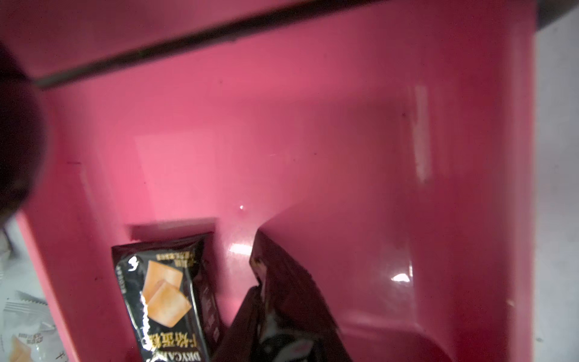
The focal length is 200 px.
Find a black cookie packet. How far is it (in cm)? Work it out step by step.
Pixel: (159, 270)
Edges: (126, 306), (213, 297)
Size in the image = sqrt((213 - 126)**2 + (306 - 297)**2) = 87 px
Real size ~ 4.6 cm
Depth = focal length * real size / size in the image = 200 * 4.6 / 87 = 10.6 cm
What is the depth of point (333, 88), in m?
0.089
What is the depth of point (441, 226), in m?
0.089
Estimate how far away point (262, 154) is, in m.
0.099
